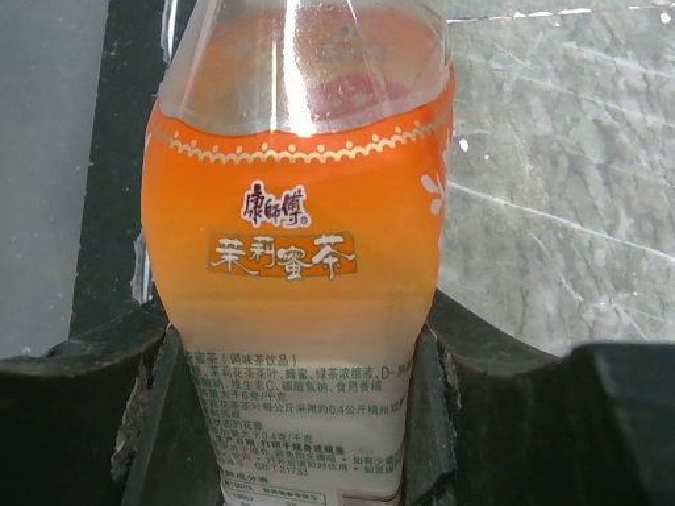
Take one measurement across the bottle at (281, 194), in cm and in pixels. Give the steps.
Physical size ≈ 5.1 cm
Opposite edges: (143, 182), (443, 209)
Size in the image = √((443 − 143)² + (209 − 182)²) = 301 px
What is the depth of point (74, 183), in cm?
35.5
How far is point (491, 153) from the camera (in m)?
0.309
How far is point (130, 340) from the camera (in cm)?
8.1
